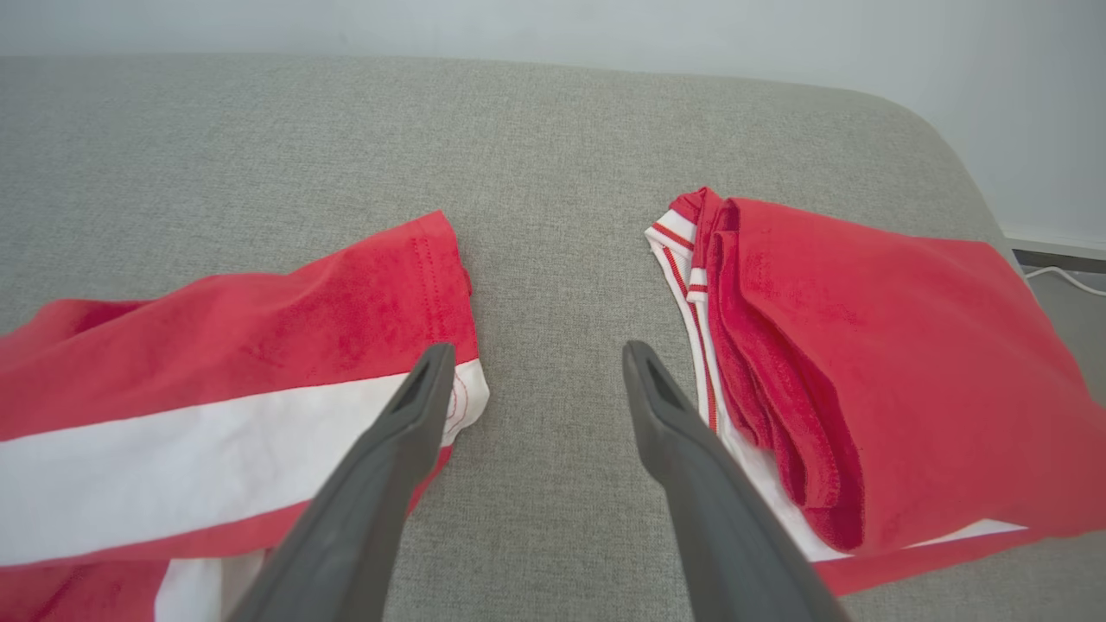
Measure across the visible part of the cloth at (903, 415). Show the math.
Real size ≈ 14.9 cm
Edges: (844, 221), (949, 564)
Apparent size = sqrt((949 - 844)^2 + (564 - 221)^2) = 359 px
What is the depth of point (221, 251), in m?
0.211
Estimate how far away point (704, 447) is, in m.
0.075
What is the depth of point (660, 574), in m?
0.159
